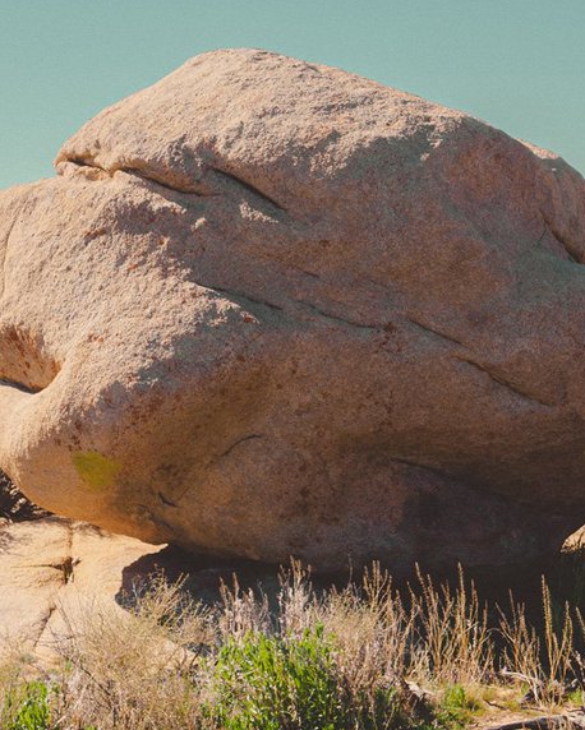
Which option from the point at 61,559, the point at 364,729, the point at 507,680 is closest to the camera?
the point at 364,729

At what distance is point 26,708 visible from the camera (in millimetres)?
5271

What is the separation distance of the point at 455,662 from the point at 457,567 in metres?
1.22

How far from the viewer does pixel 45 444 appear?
7263 mm

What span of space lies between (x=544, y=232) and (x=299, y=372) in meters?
2.19

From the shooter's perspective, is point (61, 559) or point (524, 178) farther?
point (61, 559)

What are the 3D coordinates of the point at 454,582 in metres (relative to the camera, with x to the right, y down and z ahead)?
(1.18, 1.58, 7.67)

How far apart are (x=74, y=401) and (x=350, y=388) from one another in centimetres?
182

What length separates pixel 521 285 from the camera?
7.12m

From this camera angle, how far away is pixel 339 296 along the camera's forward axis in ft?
23.0

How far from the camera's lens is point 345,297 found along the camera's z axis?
7.00 m

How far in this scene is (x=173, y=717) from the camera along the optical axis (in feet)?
16.9

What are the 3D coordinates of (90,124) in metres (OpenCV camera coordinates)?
(-1.60, -1.90, 8.36)

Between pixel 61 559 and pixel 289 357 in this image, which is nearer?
pixel 289 357

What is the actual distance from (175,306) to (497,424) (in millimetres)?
2311

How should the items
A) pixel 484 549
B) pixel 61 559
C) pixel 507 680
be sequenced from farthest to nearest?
pixel 61 559
pixel 484 549
pixel 507 680

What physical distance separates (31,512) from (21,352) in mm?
2932

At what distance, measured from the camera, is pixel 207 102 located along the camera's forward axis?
7.57 m

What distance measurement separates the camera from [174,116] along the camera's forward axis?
7.64 m

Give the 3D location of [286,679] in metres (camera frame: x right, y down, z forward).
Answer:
(-0.03, 1.60, 5.43)

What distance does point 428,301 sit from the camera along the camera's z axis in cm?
701

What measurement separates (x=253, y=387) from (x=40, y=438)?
152 cm
